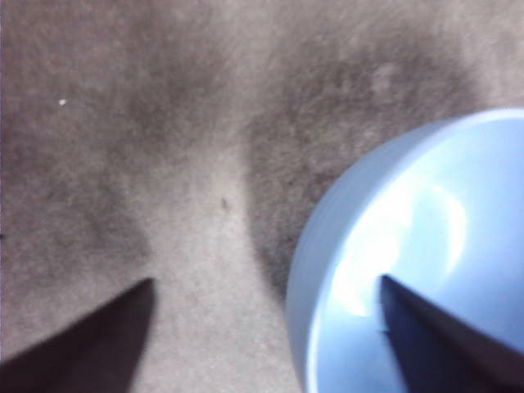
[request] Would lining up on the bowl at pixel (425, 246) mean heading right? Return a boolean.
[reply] true
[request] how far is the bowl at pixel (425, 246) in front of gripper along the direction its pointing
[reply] The remaining forward travel before the fingers are even with the bowl at pixel (425, 246) is 43mm.
